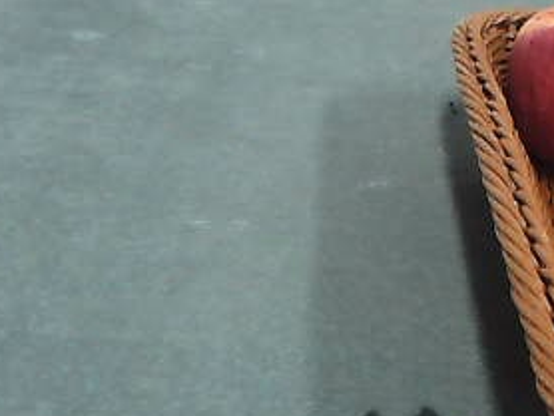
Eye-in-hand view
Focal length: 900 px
Prompt: Checking: how far is point 188,319 from my camera right now in centimeters? Use a full sentence.
Response: Looking through the camera, point 188,319 is about 32.5 cm away.

Prompt: Let me know the depth of point 517,188. Give it in centimeters. Use a full sentence.
Response: Point 517,188 is at a depth of 28.4 cm.

Prompt: Tell me the distance from the viewpoint to point 305,299. Give it in centimeters. Use a full sentence.
Response: The camera's distance to point 305,299 comes out to 33.3 cm.

Prompt: Quick one: point 305,227 nearer the lens than point 214,365? Yes or no?
Response: No

Prompt: If I'm looking through this camera, how far away is point 417,54 in centimeters? Use a full sentence.
Response: Point 417,54 sits 53.2 cm from the camera.

Prompt: how far point 517,188 from point 305,227
Give it in centimeters. Use a full sentence.
Response: The actual distance between point 517,188 and point 305,227 is close to 11.2 cm.

Prompt: how far between point 305,299 and point 214,365
Give it in centimeters. Use a full sentence.
Response: The real-world distance between point 305,299 and point 214,365 is approximately 4.6 cm.

